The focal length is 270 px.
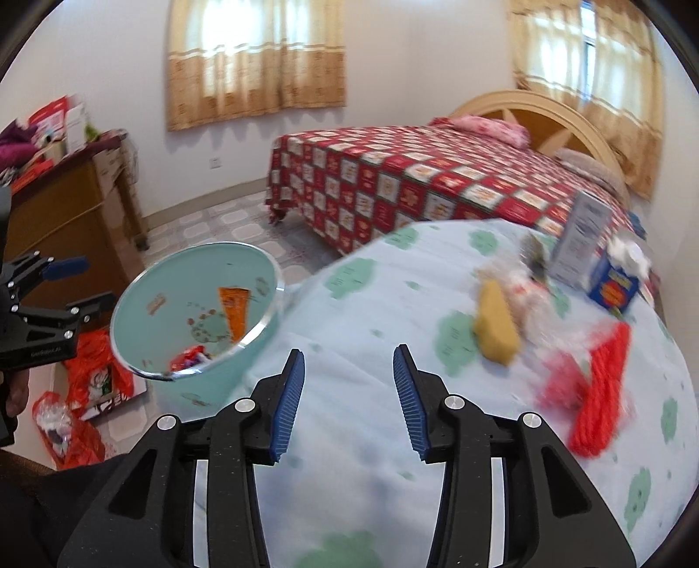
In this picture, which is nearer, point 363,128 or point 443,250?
point 443,250

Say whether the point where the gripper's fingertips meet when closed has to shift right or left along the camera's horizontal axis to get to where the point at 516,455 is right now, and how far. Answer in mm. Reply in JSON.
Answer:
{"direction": "right", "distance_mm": 47}

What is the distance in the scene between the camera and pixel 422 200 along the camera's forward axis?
0.681 m

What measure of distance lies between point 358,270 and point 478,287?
133mm

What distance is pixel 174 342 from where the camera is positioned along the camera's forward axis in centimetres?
35.4

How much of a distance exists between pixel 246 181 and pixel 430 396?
7.696 ft

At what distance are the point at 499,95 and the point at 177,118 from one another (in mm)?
2683

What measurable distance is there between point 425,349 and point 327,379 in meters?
0.083

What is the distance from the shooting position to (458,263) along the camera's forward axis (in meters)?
0.298

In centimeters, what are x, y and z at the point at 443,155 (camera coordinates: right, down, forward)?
(33.7, -45.5, 81.5)

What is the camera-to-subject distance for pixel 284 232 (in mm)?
1576

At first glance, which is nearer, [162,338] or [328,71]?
[162,338]

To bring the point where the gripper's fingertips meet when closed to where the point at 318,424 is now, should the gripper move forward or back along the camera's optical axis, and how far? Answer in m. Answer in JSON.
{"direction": "forward", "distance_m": 0.025}

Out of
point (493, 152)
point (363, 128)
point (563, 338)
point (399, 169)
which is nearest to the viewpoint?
point (563, 338)

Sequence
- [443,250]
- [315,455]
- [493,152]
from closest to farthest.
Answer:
[315,455]
[443,250]
[493,152]

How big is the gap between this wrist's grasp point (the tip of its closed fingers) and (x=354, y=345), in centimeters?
7.4

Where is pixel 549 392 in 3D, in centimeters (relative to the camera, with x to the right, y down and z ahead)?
(16.3, 8.5, 15.8)

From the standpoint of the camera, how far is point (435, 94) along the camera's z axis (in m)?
2.231

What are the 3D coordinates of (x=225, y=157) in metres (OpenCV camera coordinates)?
(-0.953, -1.023, 1.805)

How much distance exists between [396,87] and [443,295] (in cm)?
296.2

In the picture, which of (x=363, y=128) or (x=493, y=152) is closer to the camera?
(x=493, y=152)

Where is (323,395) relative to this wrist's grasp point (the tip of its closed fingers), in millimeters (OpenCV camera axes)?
(-16, 37, 42)

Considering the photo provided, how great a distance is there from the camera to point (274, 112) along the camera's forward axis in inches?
68.78

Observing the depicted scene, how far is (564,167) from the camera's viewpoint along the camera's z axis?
4.368ft

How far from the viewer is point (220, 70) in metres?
1.300

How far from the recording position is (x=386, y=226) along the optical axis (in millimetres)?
842

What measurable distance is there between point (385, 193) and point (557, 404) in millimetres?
741
